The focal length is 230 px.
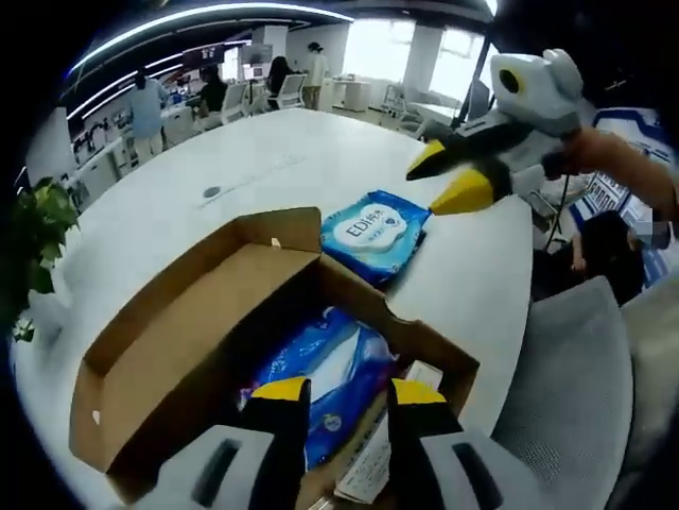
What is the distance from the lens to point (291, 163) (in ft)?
1.494

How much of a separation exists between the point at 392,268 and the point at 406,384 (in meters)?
0.165

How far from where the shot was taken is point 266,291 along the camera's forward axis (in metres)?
0.155

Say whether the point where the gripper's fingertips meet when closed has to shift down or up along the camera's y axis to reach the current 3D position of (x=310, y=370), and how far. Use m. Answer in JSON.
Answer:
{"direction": "down", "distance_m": 0.023}

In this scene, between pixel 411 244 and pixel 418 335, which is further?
pixel 411 244

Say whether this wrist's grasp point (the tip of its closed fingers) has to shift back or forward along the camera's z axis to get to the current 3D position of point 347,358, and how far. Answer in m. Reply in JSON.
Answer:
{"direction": "forward", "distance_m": 0.036}

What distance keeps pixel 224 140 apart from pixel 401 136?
626mm

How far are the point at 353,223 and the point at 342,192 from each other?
0.452 feet

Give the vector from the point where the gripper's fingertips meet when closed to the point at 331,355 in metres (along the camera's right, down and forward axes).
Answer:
(-0.012, 0.011, 0.042)

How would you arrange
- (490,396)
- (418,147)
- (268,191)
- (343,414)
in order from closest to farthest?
(343,414) < (490,396) < (268,191) < (418,147)

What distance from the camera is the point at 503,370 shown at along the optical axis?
218mm

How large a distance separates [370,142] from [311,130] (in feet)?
0.701

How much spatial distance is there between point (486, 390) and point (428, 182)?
0.447 meters

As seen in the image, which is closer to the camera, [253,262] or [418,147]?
[253,262]

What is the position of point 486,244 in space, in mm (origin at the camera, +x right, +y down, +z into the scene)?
(255, -59, 361)

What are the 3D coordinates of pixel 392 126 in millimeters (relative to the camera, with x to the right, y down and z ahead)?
(683, -2437, 3022)

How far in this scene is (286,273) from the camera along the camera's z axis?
0.167 meters

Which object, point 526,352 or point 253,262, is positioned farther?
point 526,352

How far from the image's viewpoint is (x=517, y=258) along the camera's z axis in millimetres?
355

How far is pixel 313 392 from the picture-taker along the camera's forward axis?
0.142 meters

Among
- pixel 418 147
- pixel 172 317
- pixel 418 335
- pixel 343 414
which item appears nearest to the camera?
pixel 343 414

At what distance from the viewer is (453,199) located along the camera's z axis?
0.137 meters

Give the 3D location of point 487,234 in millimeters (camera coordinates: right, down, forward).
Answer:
(275, -84, 382)

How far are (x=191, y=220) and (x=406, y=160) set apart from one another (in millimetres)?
531

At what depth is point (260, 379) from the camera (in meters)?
0.158

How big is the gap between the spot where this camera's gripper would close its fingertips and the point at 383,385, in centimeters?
5.8

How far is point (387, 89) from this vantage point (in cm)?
314.9
